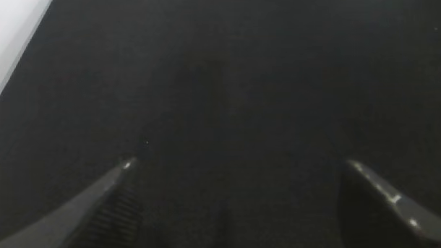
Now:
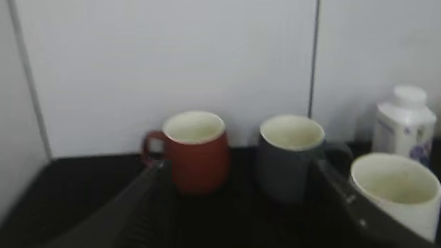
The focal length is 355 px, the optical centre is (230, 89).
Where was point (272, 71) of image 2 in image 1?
out of view
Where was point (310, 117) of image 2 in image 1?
out of view
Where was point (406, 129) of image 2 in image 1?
out of view
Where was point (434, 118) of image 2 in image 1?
out of view
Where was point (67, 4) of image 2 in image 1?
out of view
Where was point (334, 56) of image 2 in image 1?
out of view
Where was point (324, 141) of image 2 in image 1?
out of view
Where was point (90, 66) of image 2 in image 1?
out of view
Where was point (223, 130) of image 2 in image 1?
out of view
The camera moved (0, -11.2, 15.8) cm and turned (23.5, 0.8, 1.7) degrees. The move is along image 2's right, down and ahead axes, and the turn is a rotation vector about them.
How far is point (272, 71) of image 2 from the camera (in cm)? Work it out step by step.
In image 1: out of view, so can't triangulate
Depth by eye ≈ 51.7 cm
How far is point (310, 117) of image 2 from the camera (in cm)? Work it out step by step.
In image 1: out of view, so can't triangulate
Depth by eye ≈ 54.7 cm
